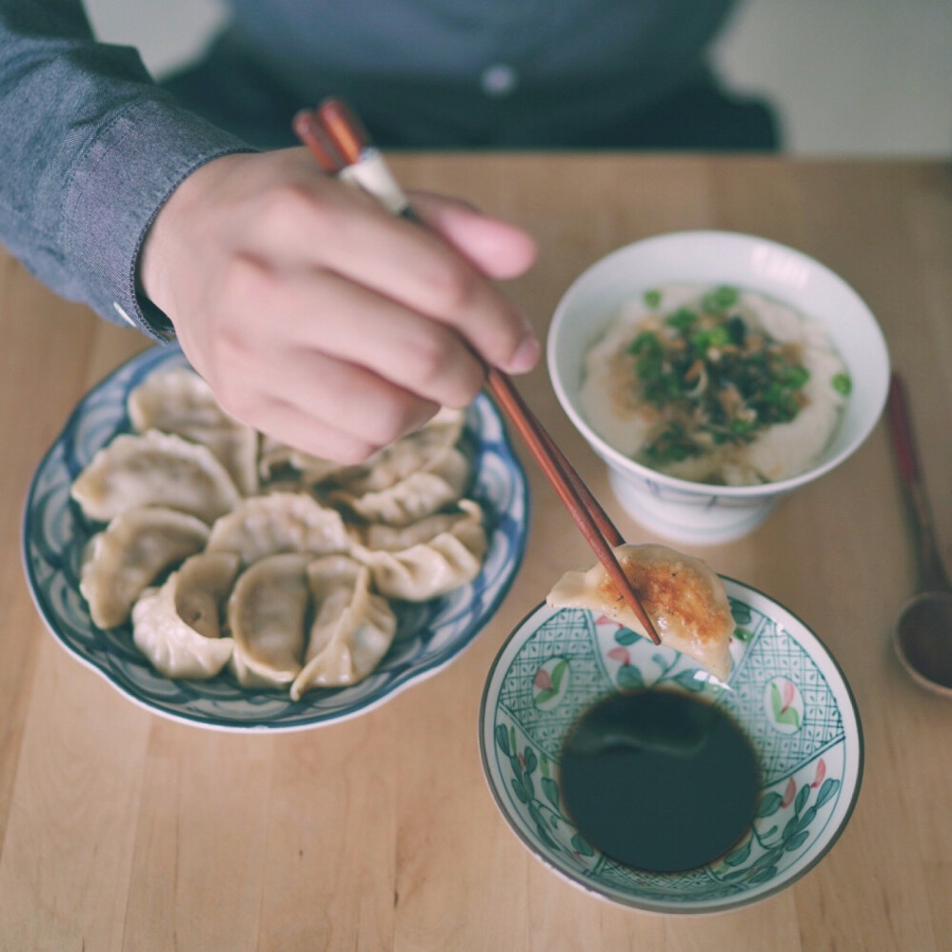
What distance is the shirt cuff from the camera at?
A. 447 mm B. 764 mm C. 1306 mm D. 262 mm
A.

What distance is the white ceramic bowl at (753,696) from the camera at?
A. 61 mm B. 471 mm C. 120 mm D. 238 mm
B.

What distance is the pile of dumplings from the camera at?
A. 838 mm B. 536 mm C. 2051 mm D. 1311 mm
B.

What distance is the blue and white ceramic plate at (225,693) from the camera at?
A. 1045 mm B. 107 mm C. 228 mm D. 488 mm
D.

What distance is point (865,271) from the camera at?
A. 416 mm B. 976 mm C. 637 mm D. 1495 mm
C.

